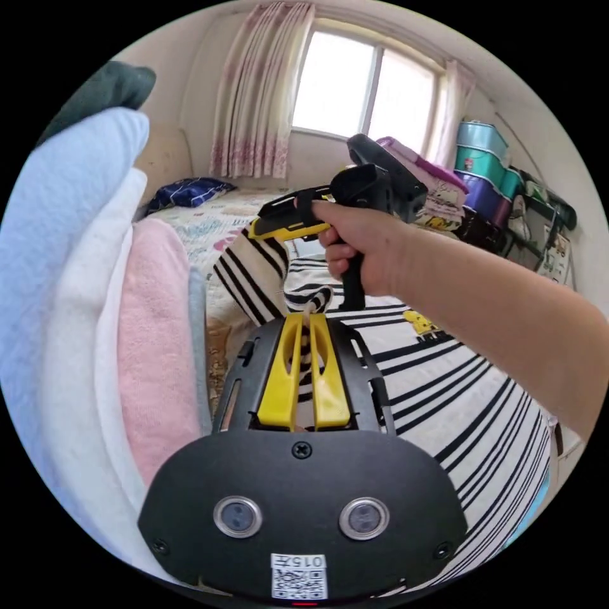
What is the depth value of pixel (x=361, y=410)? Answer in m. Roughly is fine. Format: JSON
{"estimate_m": 0.06}

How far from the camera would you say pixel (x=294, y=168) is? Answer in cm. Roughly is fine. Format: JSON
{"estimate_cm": 129}

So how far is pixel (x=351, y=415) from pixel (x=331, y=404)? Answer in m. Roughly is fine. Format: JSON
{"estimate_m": 0.01}

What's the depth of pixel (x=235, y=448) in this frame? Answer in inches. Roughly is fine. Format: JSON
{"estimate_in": 2}

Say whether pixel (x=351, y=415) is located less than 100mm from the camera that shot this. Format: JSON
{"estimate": true}

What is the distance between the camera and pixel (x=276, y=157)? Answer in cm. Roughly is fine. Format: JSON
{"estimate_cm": 119}

